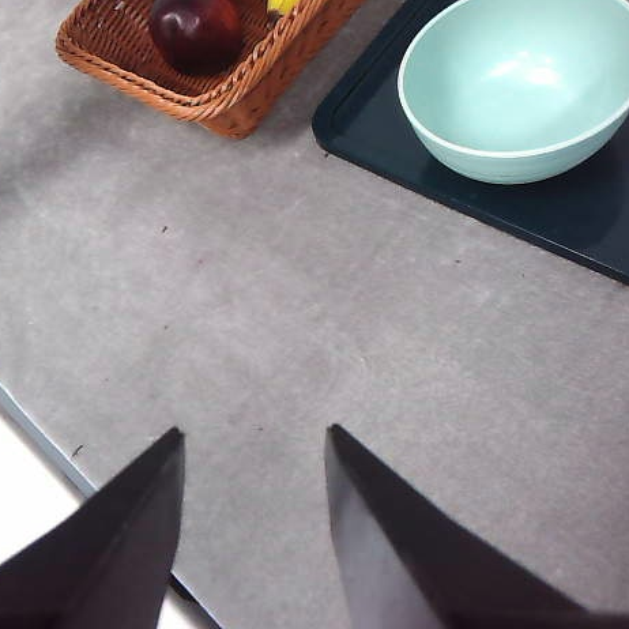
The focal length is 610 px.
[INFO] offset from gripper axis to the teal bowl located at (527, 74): 166 mm right; 65 mm up
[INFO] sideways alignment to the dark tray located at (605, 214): 185 mm right
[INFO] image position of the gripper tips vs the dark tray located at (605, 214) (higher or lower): lower
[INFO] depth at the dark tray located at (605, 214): 324 mm
